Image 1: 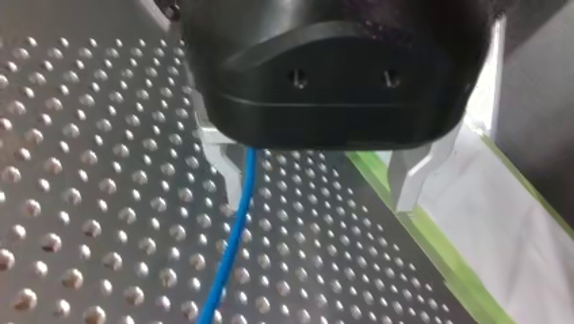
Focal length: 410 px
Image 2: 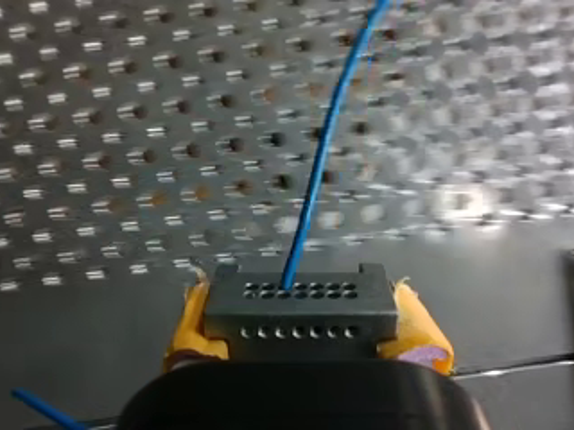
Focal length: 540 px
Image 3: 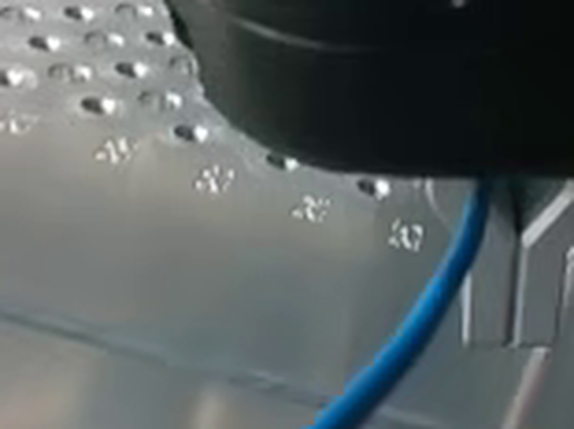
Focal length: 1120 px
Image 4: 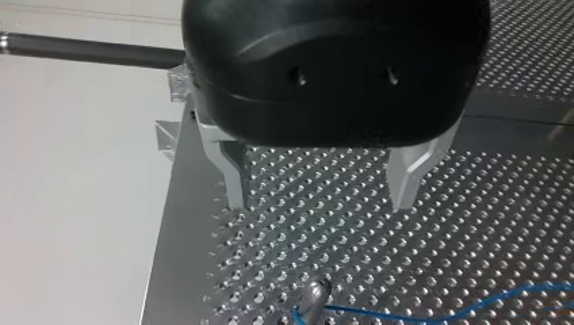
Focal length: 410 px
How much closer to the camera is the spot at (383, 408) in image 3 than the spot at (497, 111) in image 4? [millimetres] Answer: 383 mm
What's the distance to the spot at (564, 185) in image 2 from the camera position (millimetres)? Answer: ~251 mm
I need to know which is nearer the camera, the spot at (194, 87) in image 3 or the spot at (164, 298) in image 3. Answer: the spot at (164, 298) in image 3
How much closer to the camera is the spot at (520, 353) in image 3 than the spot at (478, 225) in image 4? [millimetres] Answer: 235 mm
